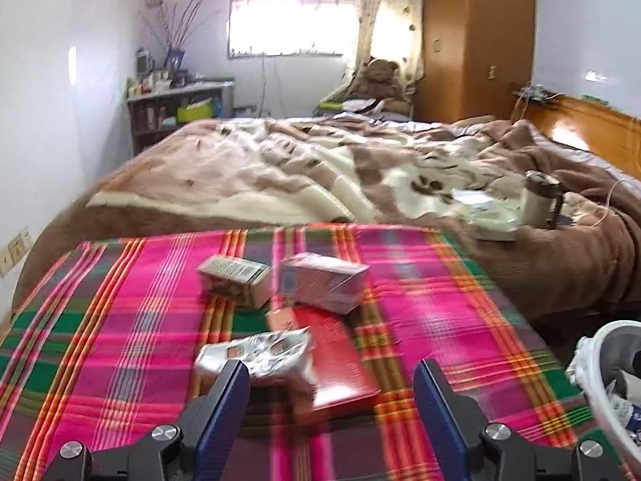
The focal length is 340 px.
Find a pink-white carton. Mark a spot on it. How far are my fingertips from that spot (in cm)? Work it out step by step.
Where the fingertips would meet: pixel (333, 366), depth: about 13.1 cm
Pink-white carton: pixel (324, 280), depth: about 28.9 cm
Forward = object depth - fingertip depth = 28.9 - 13.1 = 15.8 cm
Right of the fingertips: about -0.8 cm
Down from the fingertips: about -3.2 cm
Total distance = sqrt(forward^2 + right^2 + down^2) = sqrt(15.8^2 + (-0.8)^2 + (-3.2)^2) = 16.1 cm
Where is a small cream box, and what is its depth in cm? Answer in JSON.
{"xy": [233, 277], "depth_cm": 30.6}
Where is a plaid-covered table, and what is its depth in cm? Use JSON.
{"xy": [118, 333], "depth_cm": 27.1}
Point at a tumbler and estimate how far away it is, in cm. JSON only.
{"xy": [539, 200], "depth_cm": 66.7}
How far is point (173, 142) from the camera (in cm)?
100.5
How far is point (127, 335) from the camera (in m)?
0.27
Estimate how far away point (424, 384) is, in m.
0.10
